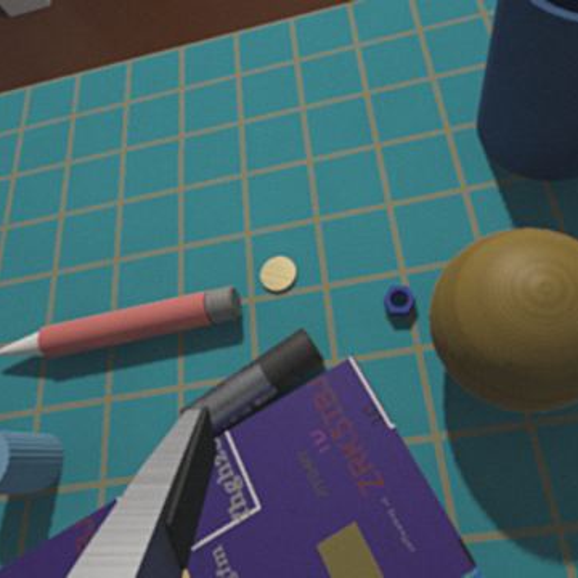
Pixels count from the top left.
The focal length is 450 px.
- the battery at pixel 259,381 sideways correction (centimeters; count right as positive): -5.2
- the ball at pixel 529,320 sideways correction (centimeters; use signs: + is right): 3.8
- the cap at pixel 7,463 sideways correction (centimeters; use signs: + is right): -15.4
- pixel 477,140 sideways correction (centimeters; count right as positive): 5.6
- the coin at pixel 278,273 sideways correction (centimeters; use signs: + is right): -4.7
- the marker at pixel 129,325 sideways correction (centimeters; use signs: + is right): -11.8
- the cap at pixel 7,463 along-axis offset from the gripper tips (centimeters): 5.1
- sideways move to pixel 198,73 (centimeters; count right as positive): -10.7
